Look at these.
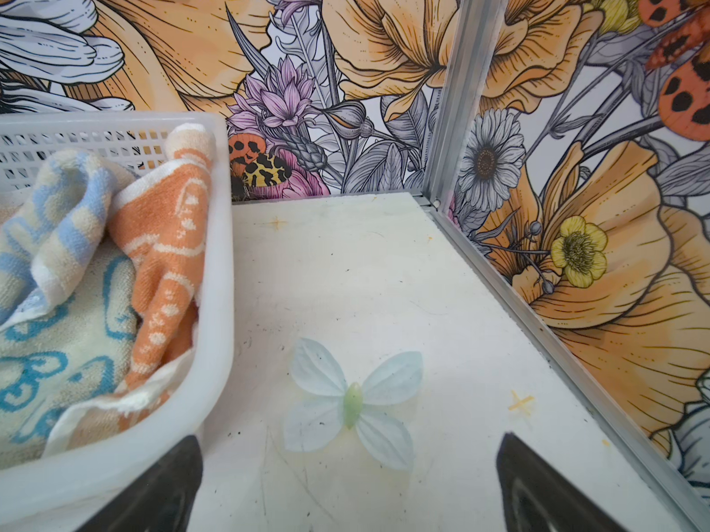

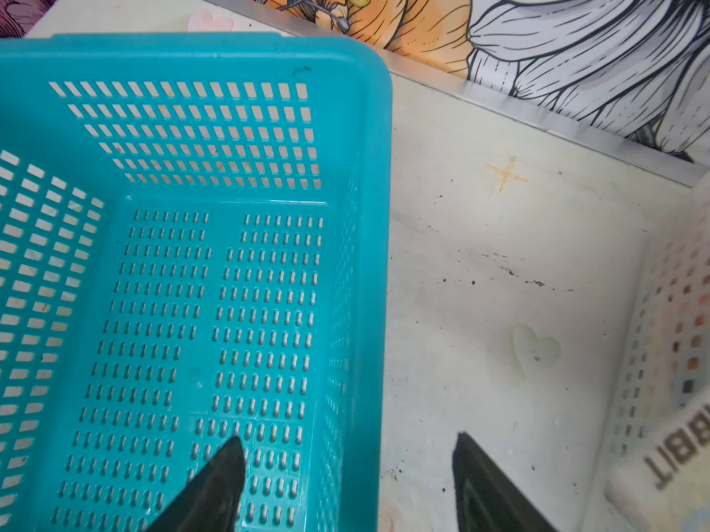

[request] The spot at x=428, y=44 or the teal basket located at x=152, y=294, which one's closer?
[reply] The teal basket located at x=152, y=294
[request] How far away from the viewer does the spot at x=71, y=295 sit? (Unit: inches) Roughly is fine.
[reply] 9 inches
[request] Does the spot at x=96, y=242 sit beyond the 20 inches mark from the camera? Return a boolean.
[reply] False
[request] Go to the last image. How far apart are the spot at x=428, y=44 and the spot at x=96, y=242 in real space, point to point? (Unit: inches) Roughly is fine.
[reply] 13 inches
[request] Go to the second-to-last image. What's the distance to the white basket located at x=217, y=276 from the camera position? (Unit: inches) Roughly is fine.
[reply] 6 inches
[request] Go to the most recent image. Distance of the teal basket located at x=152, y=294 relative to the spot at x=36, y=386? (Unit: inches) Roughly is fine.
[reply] 4 inches
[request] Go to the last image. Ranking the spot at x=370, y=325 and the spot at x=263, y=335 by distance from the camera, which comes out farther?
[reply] The spot at x=263, y=335
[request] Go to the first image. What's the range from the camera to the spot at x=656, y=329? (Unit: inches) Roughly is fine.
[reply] 10 inches
